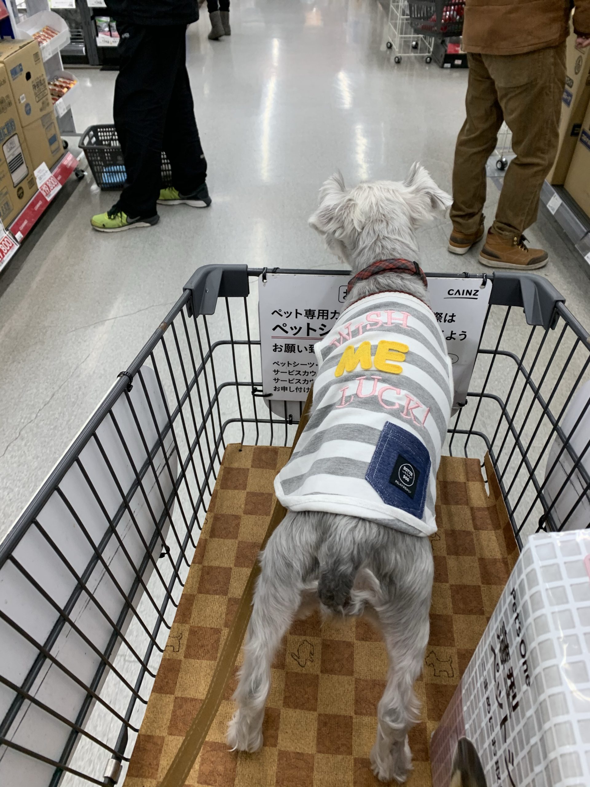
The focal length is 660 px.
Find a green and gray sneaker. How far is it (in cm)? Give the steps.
Pixel: (119, 221)
Opposite edges: (90, 221), (159, 220)
Size in pixels = sqrt((159 - 90)^2 + (221 - 220)^2) = 69 px
Physical size ≈ 29.9 cm
Depth = focal length * physical size / size in pixels = 660 * 29.9 / 69 = 286.0 cm
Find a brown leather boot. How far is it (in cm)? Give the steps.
Pixel: (510, 253)
Opposite edges: (483, 248), (546, 260)
Size in pixels = sqrt((546 - 483)^2 + (260 - 248)^2) = 64 px
Physical size ≈ 25.6 cm
Depth = focal length * physical size / size in pixels = 660 * 25.6 / 64 = 264.0 cm
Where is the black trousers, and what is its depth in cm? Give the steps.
Pixel: (156, 116)
Opposite edges: (151, 27), (156, 211)
Size in pixels = sqrt((156 - 151)^2 + (211 - 27)^2) = 184 px
Physical size ≈ 73.9 cm
Depth = focal length * physical size / size in pixels = 660 * 73.9 / 184 = 265.1 cm
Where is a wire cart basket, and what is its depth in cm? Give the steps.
Pixel: (112, 158)
Opposite edges: (80, 140), (167, 187)
Size in pixels = sqrt((167 - 80)^2 + (187 - 140)^2) = 99 px
Physical size ≈ 46.1 cm
Depth = focal length * physical size / size in pixels = 660 * 46.1 / 99 = 307.3 cm
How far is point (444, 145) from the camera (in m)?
3.474
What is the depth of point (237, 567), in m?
1.511
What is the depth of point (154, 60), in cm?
248.7
